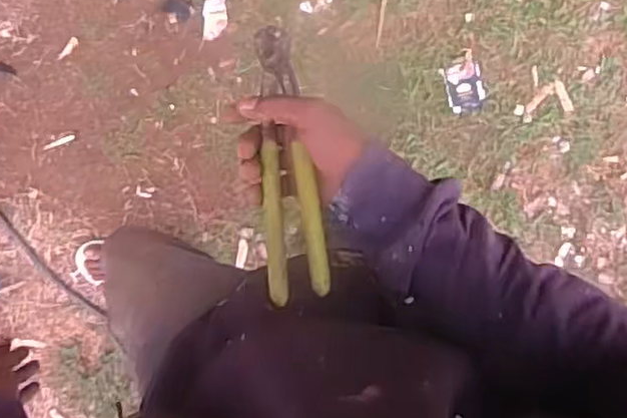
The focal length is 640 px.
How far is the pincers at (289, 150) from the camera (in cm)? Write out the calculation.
Endpoints: (264, 28), (289, 300)
True size ≈ 20.8 cm
Apparent size = √((289 - 264)² + (300 - 28)²) = 273 px
Distance = focal length × true size / apparent size = 640 × 20.8 / 273 = 48.8 cm
